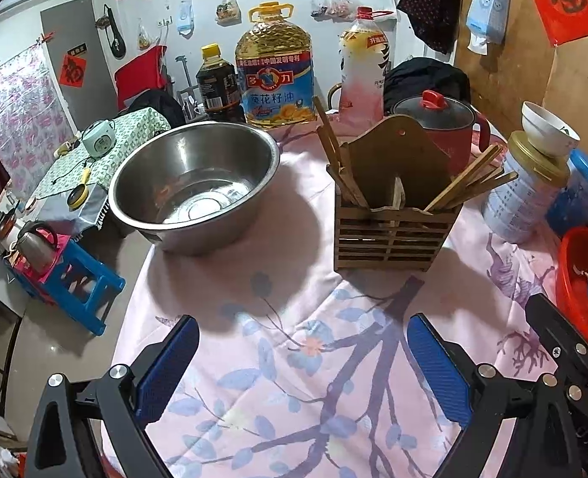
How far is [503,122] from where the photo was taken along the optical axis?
2.003 feet

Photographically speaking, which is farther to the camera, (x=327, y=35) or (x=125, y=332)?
(x=327, y=35)

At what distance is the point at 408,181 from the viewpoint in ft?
0.945

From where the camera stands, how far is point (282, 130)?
1.798ft

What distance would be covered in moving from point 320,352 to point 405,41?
7.755ft

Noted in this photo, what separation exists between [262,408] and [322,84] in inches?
104.47

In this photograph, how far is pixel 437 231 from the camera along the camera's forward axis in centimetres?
27.4

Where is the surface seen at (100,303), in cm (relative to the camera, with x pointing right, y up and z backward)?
(-116.0, -37.6, -119.9)

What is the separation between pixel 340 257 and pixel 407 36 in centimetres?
222.6

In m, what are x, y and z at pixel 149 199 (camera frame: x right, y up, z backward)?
(-0.260, 0.072, -0.412)

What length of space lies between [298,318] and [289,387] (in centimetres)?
8.8

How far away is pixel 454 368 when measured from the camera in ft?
0.221

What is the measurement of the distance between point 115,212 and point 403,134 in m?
0.374

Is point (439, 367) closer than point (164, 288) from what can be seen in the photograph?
Yes

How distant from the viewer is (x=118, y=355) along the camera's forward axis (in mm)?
286

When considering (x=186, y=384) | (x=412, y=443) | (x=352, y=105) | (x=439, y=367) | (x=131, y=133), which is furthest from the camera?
(x=131, y=133)

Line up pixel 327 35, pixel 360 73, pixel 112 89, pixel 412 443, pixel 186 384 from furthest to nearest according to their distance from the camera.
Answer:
pixel 112 89
pixel 327 35
pixel 360 73
pixel 186 384
pixel 412 443

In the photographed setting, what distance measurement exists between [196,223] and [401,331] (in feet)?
0.917

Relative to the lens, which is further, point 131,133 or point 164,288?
point 131,133

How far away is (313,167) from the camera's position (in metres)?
0.509

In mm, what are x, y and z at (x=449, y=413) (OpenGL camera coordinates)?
(53, -60, -63)

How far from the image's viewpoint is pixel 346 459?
199mm

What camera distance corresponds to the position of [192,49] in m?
1.932
